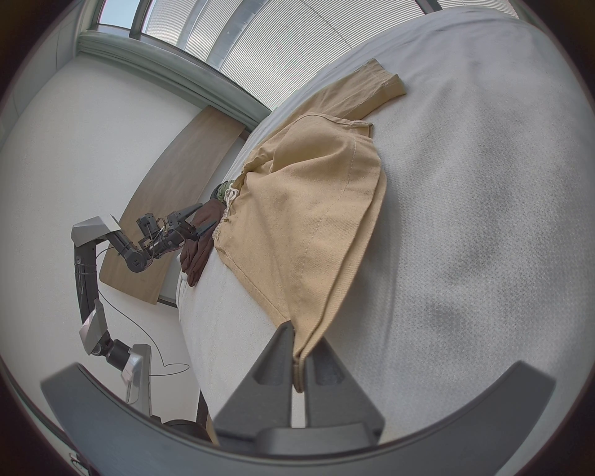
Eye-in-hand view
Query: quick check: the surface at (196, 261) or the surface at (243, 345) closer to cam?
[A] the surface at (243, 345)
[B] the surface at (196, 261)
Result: A
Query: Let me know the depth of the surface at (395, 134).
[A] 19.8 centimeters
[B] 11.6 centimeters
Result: B
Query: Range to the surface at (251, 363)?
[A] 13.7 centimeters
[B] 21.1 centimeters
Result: A
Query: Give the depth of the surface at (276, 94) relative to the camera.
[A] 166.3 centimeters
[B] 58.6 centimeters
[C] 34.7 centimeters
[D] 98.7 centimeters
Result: D
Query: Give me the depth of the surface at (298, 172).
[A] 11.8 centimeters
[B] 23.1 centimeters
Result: A
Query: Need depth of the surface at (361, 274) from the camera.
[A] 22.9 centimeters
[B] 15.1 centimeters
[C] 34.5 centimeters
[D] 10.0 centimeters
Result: D
